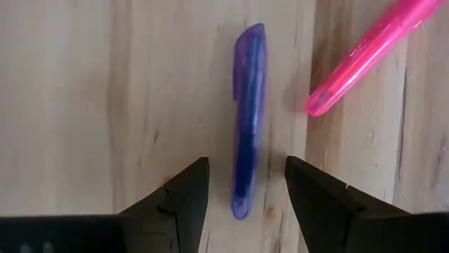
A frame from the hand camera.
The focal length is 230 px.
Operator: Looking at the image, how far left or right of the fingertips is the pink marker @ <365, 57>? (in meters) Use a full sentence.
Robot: The sideways correction needed to align the end effector with the pink marker @ <365, 57> is 0.050 meters right.
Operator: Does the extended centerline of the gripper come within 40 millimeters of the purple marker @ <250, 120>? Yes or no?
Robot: Yes
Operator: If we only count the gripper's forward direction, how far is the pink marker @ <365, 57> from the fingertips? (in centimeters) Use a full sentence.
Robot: Along the tool axis, the pink marker @ <365, 57> sits beyond the tool tip by 1.0 centimeters.
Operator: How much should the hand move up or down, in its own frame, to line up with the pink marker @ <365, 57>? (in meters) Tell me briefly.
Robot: Go 0.049 meters up.
